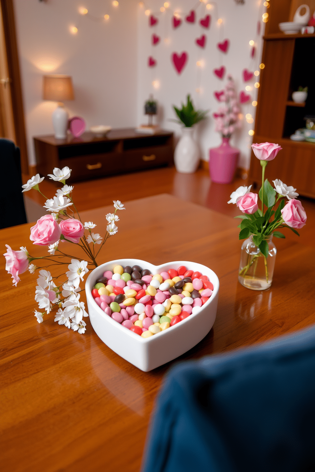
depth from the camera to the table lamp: 3387 mm
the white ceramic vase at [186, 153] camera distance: 3808 mm
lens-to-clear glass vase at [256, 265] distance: 1180 mm
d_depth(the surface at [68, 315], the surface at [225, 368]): 448 mm
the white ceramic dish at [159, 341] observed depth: 924 mm
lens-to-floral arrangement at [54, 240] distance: 990 mm
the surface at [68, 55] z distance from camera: 3644 mm
